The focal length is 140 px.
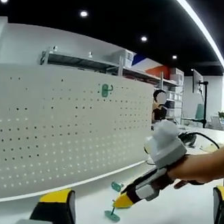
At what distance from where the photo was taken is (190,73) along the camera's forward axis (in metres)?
4.869

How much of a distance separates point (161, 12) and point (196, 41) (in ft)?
5.266

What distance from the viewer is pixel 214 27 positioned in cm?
219.3

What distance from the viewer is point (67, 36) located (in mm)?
2696

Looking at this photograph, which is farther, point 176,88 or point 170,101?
point 176,88

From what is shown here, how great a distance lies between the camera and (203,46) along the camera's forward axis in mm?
3270

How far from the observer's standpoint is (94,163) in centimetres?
48.0

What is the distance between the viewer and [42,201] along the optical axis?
8.0 cm

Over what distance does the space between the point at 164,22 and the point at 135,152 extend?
3154 mm

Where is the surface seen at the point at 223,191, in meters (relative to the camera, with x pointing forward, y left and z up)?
(0.069, -0.079, -0.059)

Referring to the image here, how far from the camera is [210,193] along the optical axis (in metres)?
0.325

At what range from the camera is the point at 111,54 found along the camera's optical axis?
10.937 feet

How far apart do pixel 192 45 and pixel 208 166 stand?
4367mm

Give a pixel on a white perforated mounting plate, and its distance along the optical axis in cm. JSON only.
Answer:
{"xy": [56, 134], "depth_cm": 39.6}

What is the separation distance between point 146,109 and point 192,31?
331.8cm

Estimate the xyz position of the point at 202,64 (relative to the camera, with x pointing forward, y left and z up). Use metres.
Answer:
(4.293, -3.193, 1.842)

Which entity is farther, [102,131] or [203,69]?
[203,69]

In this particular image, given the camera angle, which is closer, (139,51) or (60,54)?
(60,54)
